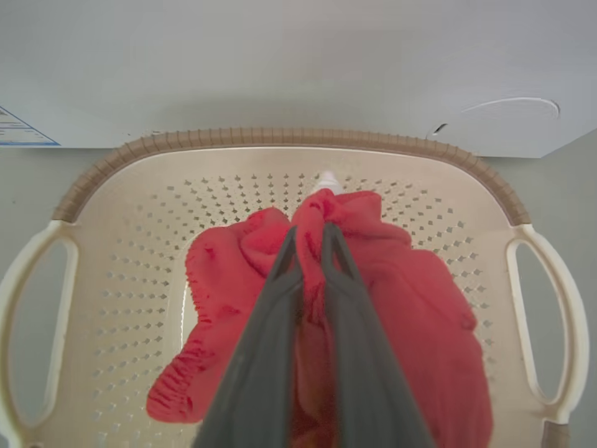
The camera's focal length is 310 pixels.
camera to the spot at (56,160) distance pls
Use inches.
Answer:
Around 14 inches.
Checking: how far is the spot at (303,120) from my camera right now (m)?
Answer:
Around 0.26 meters.
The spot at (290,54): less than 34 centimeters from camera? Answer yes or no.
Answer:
Yes.
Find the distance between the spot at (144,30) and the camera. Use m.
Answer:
Around 0.18 meters.
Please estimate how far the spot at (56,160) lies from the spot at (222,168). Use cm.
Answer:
Around 24 centimeters.
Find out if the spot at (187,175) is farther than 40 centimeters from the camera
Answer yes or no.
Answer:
No.
